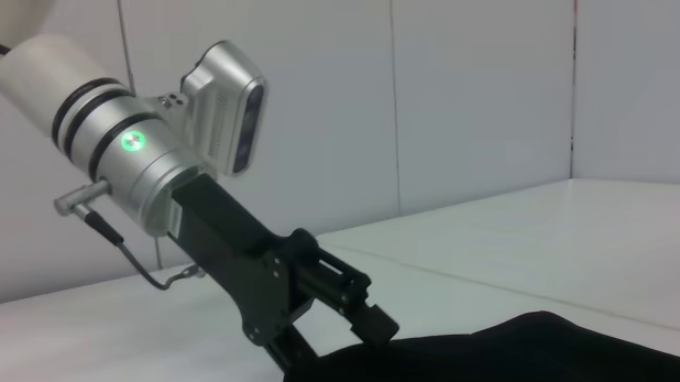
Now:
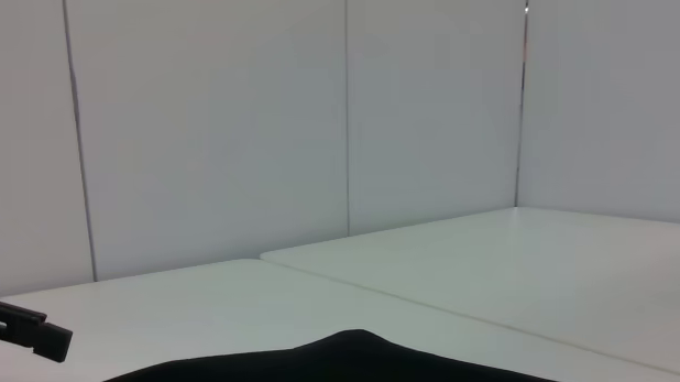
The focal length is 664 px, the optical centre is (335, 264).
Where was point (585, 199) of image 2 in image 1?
[644, 168]
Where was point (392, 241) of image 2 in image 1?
[444, 219]
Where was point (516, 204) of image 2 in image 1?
[571, 175]
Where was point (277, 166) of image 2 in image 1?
[328, 150]
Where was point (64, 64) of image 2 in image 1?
[122, 63]
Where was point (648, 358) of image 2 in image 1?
out of view
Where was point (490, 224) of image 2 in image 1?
[544, 197]
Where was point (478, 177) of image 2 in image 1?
[530, 150]
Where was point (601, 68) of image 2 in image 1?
[656, 32]
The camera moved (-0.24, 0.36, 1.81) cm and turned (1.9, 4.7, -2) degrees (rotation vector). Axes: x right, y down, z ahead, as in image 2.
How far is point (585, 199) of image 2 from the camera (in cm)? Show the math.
Match in image 1: (644, 168)
Lens distortion: small
With the camera's turn undone = (644, 168) rotated by (-1.9, -4.7, 2) degrees = (582, 203)
Disparity in y = 203 - 199 = 4 px, too small to triangulate
Depth ≈ 111.8 cm
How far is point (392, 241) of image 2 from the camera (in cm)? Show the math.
Match in image 1: (444, 219)
Lens distortion: small
With the camera's turn undone = (444, 219) rotated by (-1.9, -4.7, 2) degrees = (390, 244)
Disparity in y = 244 - 241 = 3 px, too small to triangulate
Depth ≈ 95.9 cm
